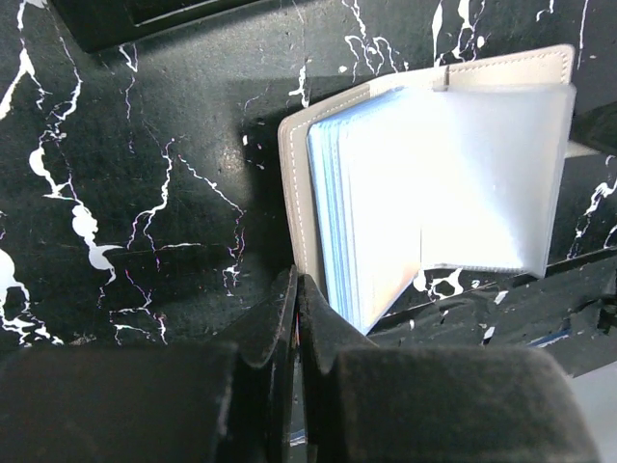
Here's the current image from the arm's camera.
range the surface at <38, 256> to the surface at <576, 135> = 25.7 cm
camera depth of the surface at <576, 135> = 19.5 cm
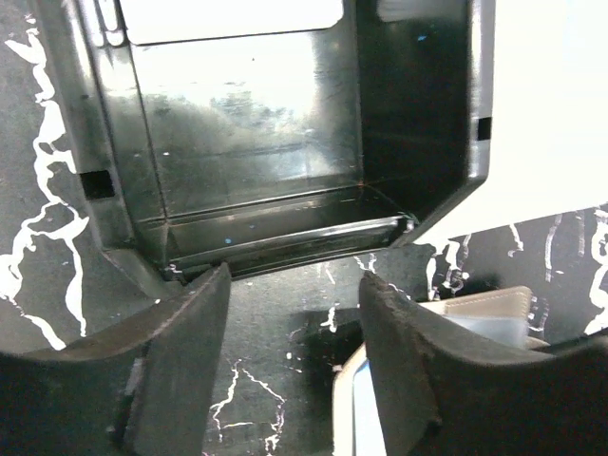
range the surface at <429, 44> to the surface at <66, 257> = 17.2 cm
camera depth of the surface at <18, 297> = 16.7 cm
